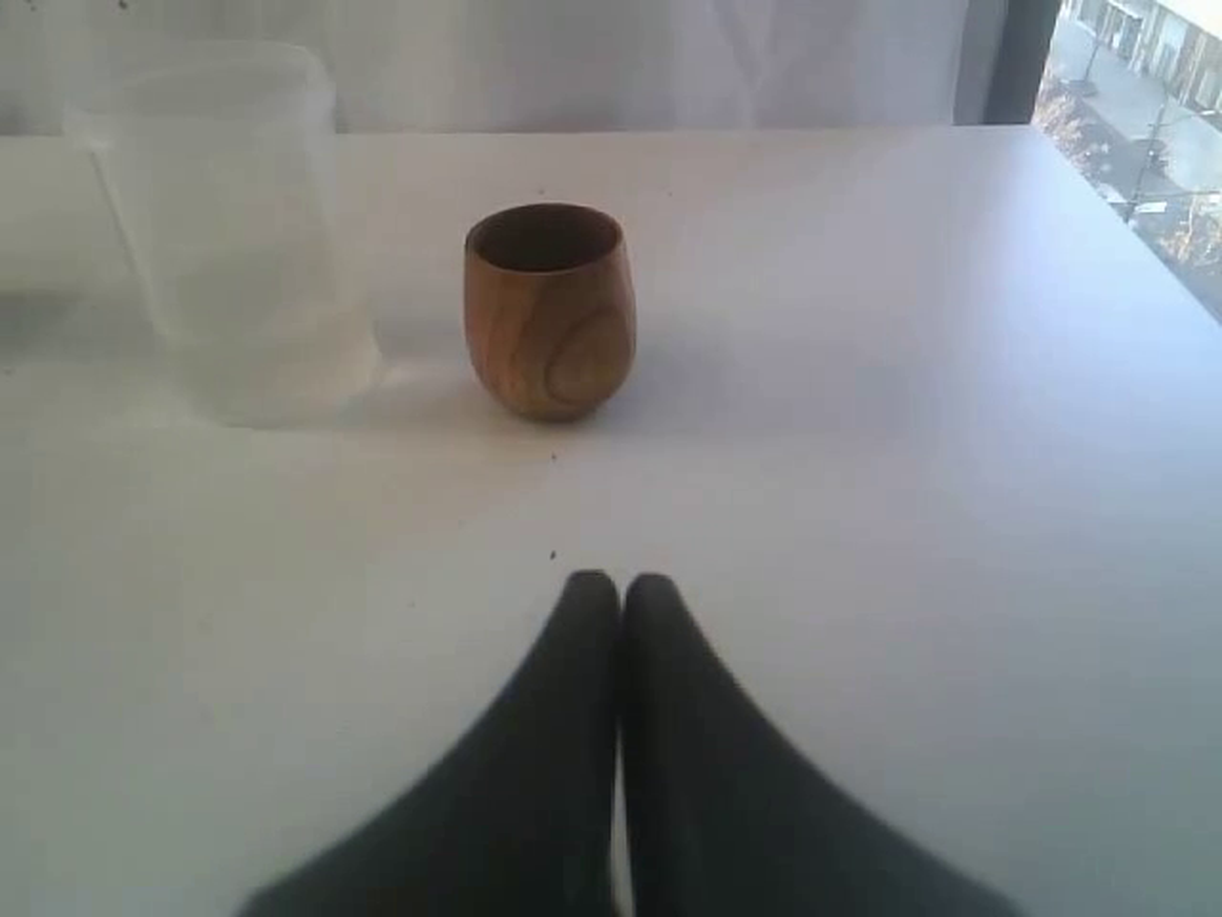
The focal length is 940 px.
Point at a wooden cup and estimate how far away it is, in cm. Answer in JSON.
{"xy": [547, 306], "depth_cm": 41.0}
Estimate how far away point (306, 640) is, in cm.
35.4
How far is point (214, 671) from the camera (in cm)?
34.3
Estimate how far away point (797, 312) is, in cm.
54.2
